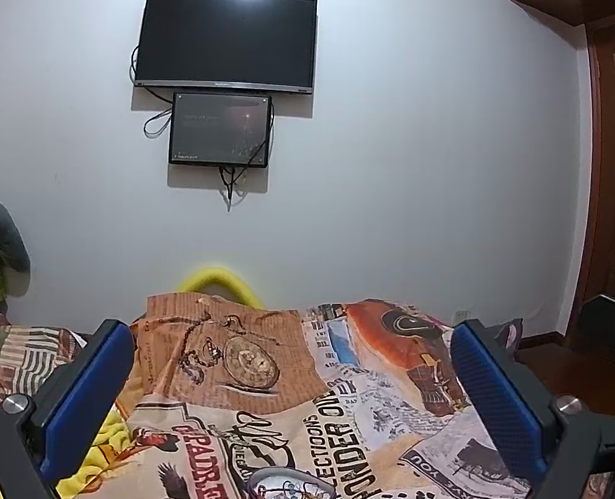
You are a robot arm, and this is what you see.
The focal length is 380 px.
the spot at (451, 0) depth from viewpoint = 1.53 metres
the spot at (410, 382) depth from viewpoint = 0.71 metres
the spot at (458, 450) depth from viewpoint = 0.46 metres
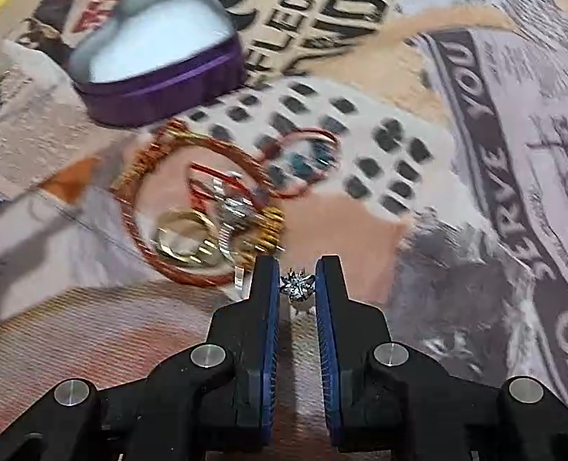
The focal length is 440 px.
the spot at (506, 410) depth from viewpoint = 0.07 metres
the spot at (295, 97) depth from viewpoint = 0.17 metres
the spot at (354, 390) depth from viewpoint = 0.08 metres
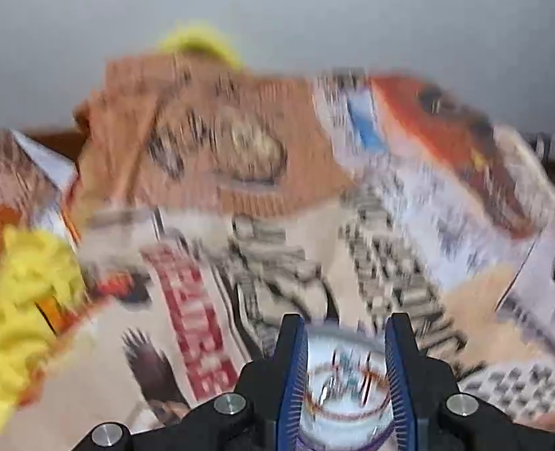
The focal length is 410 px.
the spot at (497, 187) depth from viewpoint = 0.61 metres
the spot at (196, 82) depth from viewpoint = 0.61 metres
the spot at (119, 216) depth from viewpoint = 0.47 metres
